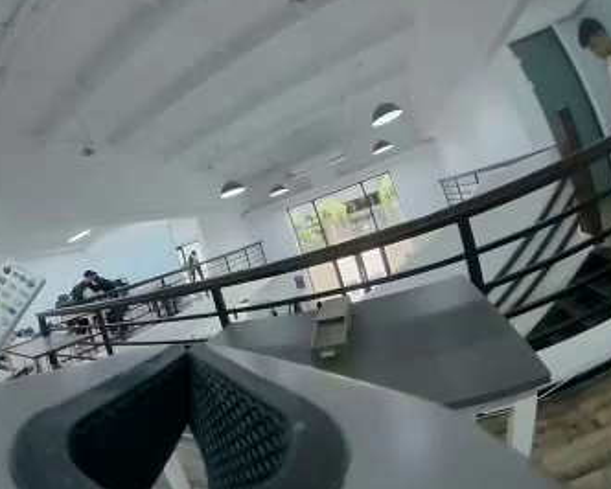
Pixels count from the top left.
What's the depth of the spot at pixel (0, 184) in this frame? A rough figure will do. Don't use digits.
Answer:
Two hundred fifty-eight centimetres.
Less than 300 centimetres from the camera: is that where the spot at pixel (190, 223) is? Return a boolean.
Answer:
False
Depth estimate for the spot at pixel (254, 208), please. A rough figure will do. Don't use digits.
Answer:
Eight hundred twenty-seven centimetres.
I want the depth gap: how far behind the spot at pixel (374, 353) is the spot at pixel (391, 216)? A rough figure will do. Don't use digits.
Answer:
Seven hundred fifty-two centimetres.
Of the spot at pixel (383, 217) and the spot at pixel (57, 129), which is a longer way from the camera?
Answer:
The spot at pixel (383, 217).
